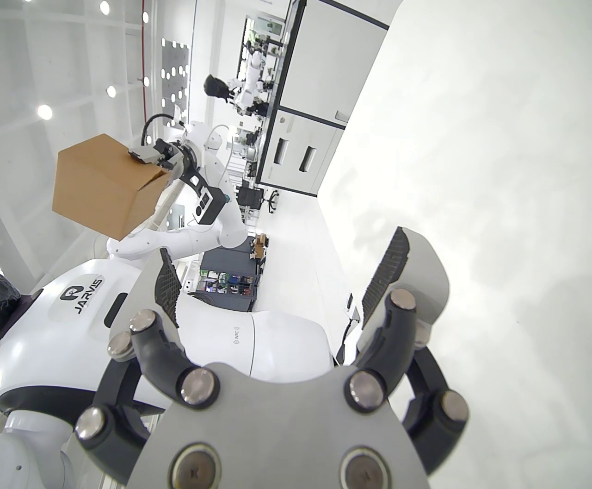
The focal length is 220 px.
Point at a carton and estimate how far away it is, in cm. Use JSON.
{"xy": [103, 184], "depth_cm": 23.0}
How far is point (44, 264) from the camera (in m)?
4.11
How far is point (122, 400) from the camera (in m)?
0.07
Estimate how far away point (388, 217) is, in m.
0.43
